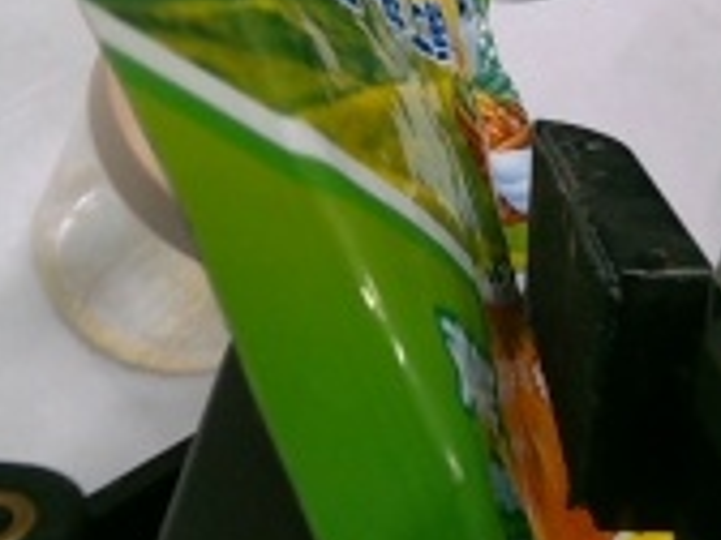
Where in the image can you see the pouch?
=> column 341, row 319
